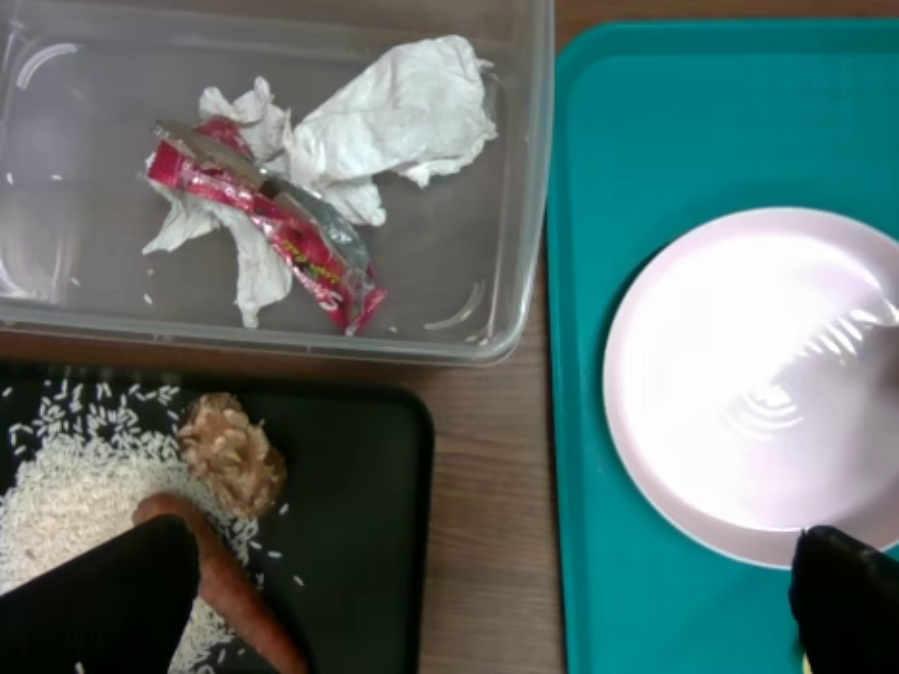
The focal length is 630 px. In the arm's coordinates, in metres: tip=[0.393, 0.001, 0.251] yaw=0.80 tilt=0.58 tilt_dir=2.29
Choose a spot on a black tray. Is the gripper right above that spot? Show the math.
Black tray: pixel (351, 432)
Going straight down, the gripper lands at: (472, 447)
Offset right in the image ≈ -0.066 m
Offset up in the image ≈ 0.008 m
Image right, in the arm's axes = (cos(yaw), sin(yaw)) = (cos(0.80), sin(0.80)) = (0.697, 0.717)
Image up, in the arm's axes = (-sin(yaw), cos(yaw)) = (-0.717, 0.697)
Move = offset right × image right + offset up × image up = -0.066 × (0.697, 0.717) + 0.008 × (-0.717, 0.697) = (-0.052, -0.042) m
New position = tip + move = (0.393, 0.001) + (-0.052, -0.042) = (0.341, -0.041) m
Distance to move = √((-0.052)² + (-0.042)²) = 0.067 m
Lined up (within 0.02 m)? 0.067 ≥ 0.02, so no
